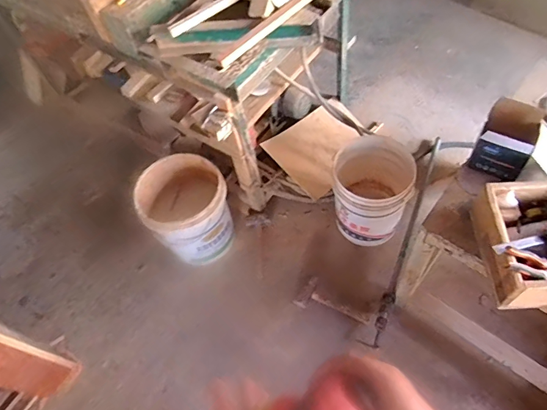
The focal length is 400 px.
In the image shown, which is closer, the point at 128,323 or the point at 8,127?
the point at 128,323

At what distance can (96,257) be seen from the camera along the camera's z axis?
1.725 metres

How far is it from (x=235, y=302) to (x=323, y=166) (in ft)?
2.236

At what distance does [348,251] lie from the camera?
165.5 cm

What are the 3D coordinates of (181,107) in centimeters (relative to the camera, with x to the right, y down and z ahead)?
(-34.0, -36.5, 155.1)

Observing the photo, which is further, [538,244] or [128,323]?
[128,323]

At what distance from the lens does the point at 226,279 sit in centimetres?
155.6

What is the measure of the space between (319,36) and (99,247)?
121.2cm

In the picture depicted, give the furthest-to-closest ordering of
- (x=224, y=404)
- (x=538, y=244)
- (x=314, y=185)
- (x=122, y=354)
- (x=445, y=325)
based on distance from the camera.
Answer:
(x=314, y=185), (x=122, y=354), (x=445, y=325), (x=538, y=244), (x=224, y=404)

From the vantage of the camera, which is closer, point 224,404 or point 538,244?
point 224,404

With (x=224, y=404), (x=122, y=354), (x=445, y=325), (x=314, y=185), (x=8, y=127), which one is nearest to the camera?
(x=224, y=404)

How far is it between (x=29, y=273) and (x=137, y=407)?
74.7 cm

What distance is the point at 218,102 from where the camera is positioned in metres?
1.242

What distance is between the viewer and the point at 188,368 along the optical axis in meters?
1.394

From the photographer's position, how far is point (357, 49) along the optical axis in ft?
7.200

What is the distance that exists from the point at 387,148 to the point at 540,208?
649 millimetres

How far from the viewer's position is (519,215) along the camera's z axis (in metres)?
0.895

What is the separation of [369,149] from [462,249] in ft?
2.164

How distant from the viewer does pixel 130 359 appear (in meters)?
1.474

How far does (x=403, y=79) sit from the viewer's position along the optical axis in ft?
6.780

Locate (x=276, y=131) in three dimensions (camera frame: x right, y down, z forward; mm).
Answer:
(16, -352, 1943)

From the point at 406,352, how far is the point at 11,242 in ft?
5.571

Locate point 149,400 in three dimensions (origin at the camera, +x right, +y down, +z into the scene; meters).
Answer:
(-0.411, 0.654, 1.394)
